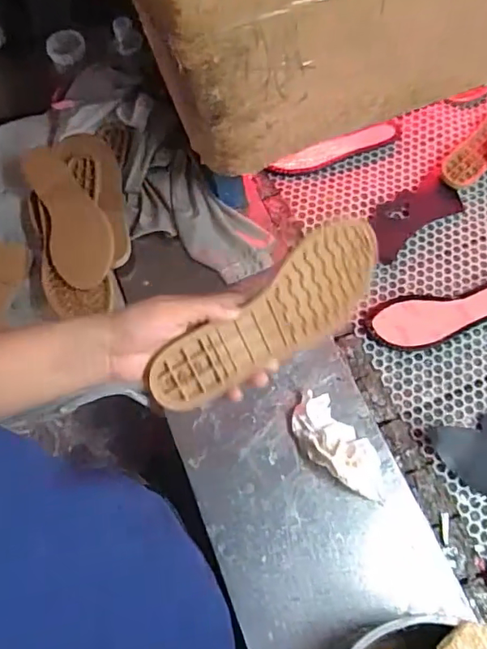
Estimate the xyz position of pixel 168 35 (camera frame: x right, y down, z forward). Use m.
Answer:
(-0.075, -0.293, 0.526)

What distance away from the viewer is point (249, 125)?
61.9 centimetres

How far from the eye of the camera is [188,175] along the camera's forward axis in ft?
2.546

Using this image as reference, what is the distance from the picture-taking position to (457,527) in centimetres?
60.1

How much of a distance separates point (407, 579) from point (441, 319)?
1.092 feet

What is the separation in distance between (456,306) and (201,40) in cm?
46.7

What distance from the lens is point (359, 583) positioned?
56.4 cm

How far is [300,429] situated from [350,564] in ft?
0.516

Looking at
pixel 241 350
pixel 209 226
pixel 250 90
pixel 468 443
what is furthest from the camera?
pixel 209 226

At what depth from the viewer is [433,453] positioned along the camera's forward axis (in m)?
0.633

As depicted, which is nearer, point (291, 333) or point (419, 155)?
point (291, 333)

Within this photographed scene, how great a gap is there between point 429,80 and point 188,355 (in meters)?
0.473

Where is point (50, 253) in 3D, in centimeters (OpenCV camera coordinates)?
(-26.7, -10.0, 73.8)

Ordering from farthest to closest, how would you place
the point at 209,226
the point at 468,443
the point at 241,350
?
the point at 209,226
the point at 468,443
the point at 241,350

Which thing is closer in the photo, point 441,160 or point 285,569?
point 285,569

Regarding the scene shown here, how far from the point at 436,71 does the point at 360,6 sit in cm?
15.2

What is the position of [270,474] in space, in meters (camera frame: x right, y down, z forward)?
(0.033, 0.179, 0.619)

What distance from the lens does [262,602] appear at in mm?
566

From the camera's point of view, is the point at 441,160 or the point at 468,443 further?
the point at 441,160

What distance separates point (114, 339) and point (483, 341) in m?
0.509

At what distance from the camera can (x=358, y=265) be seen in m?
0.483

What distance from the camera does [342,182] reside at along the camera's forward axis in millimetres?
814

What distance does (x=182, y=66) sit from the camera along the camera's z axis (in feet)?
1.807
